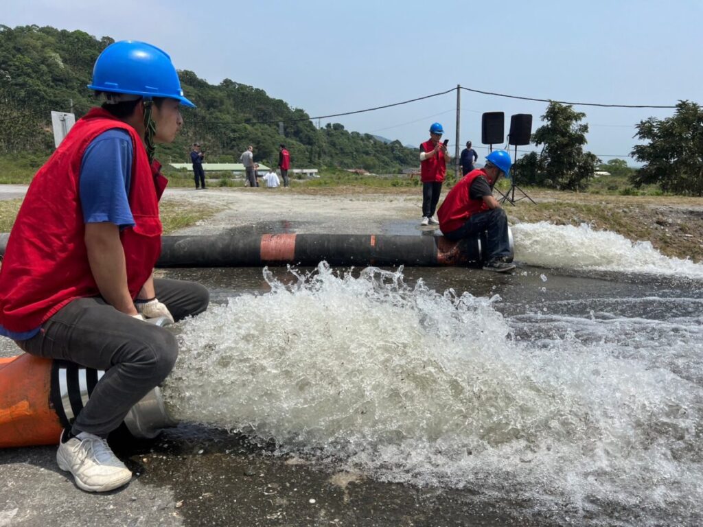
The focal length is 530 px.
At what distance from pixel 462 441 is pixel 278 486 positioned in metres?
0.87

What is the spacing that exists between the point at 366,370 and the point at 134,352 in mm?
1067

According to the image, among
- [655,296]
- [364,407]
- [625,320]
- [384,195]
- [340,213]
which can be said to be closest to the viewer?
[364,407]

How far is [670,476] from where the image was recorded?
222 centimetres

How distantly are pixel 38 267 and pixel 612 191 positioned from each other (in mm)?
26986

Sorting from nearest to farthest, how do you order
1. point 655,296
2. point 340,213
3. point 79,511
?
point 79,511 < point 655,296 < point 340,213

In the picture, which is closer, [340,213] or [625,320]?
[625,320]

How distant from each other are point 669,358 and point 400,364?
2016 millimetres

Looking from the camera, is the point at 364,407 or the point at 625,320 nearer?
the point at 364,407

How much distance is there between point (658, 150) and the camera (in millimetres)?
23859

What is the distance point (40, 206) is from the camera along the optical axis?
2.11 metres

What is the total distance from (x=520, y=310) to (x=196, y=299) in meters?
2.98

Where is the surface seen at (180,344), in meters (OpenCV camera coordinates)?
(-0.84, 0.40, 2.58)

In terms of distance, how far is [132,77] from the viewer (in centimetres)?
228

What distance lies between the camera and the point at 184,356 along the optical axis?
252cm

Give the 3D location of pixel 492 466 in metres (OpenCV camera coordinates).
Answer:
(0.61, 0.89, 2.29)

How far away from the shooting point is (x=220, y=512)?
2020 millimetres

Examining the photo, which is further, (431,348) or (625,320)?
(625,320)

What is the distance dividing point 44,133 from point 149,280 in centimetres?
6632

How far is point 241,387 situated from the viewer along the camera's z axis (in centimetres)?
253

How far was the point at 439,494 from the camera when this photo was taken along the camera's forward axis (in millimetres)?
2125

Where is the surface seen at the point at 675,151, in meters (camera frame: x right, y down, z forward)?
(14.40, -4.99, 23.47)

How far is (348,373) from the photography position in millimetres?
2564
